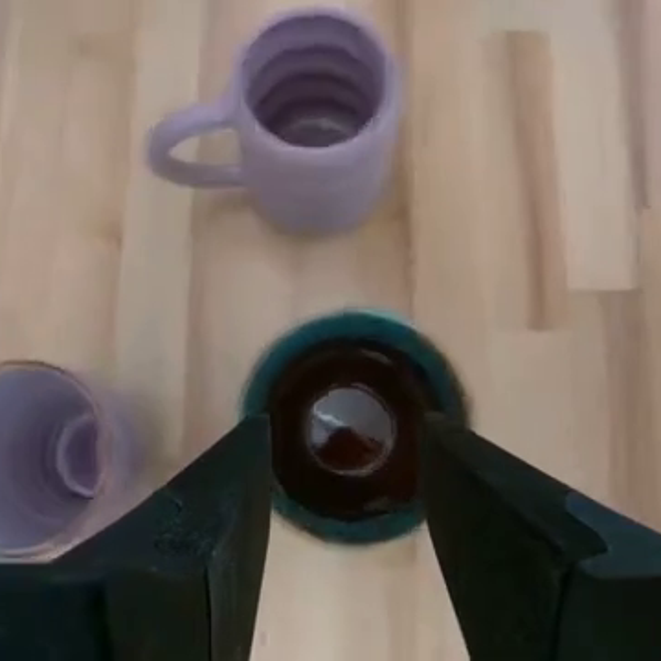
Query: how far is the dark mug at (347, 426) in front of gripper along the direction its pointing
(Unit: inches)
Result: 7.4
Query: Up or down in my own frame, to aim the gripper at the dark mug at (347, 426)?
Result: down
